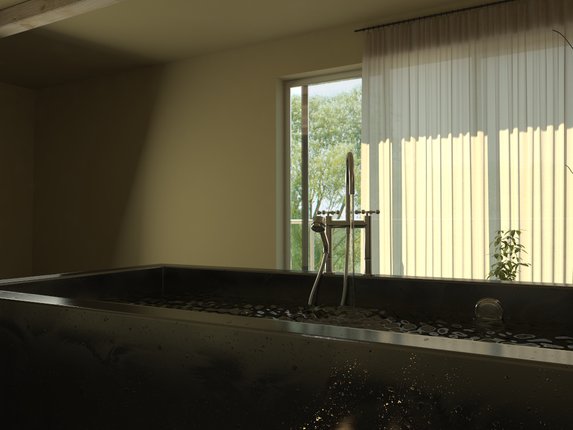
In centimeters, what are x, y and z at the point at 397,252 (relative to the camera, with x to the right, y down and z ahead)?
(90, 36, 401)

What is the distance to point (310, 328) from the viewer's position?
3.06 feet

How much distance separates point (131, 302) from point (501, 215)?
9.15 ft

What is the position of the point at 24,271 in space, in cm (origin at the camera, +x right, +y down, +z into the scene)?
(-327, 80, 621)

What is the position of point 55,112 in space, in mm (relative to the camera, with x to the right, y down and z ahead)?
(-2862, -1173, 6153)

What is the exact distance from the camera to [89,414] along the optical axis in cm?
114

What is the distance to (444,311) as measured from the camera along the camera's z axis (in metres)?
1.71

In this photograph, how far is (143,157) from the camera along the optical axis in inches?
213

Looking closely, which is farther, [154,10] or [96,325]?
[154,10]

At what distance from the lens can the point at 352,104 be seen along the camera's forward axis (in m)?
4.45

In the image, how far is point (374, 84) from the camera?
4134 mm

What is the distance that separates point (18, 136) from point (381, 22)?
4.64 metres

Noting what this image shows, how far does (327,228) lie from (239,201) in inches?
114

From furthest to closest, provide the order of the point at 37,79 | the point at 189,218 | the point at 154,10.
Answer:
the point at 37,79, the point at 189,218, the point at 154,10

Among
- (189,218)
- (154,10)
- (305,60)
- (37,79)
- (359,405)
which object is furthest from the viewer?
(37,79)

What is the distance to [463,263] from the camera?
376 cm

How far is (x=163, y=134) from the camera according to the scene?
208 inches

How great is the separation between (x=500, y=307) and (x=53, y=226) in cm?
575

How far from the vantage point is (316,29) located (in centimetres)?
439

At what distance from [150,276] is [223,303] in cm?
51

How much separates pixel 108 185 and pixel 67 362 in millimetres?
4779

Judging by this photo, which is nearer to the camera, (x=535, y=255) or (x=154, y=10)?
(x=535, y=255)
